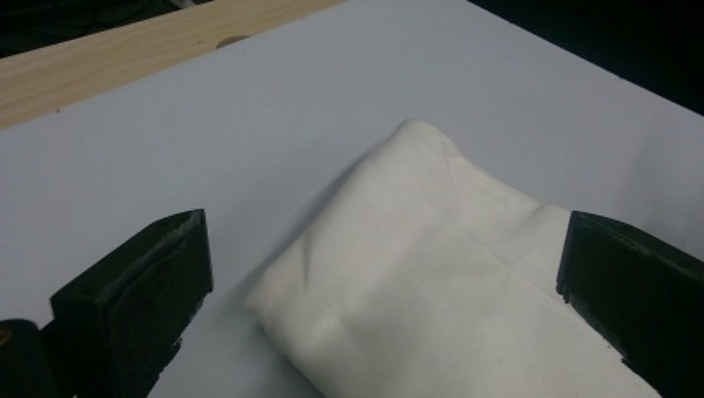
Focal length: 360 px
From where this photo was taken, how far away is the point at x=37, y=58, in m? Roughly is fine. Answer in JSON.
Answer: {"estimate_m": 0.26}
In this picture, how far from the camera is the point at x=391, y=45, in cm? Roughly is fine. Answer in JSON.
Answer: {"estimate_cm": 32}
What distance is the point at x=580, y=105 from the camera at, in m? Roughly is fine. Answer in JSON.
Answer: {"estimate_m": 0.31}
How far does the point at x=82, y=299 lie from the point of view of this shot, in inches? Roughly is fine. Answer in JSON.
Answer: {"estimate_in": 2}
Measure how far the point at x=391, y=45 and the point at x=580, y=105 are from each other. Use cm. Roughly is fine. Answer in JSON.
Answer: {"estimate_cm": 17}
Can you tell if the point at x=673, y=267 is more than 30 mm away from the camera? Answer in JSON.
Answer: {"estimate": true}
